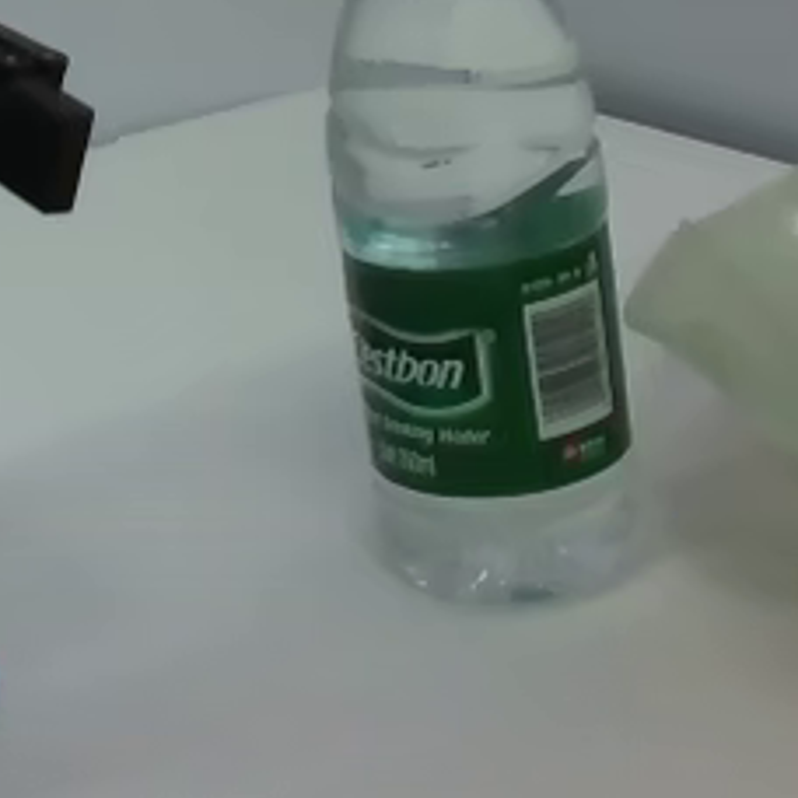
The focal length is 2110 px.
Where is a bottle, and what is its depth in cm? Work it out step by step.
Position in the image: (463, 155)
Edge pixels: (336, 216), (604, 183)
Size in the image = sqrt((604 - 336)^2 + (216 - 183)^2) = 270 px
Actual size: about 5.8 cm
Distance from the camera = focal length * actual size / size in the image = 2110 * 5.8 / 270 = 45.3 cm
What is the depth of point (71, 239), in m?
0.809
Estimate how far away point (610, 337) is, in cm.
46.7
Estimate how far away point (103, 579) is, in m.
0.522
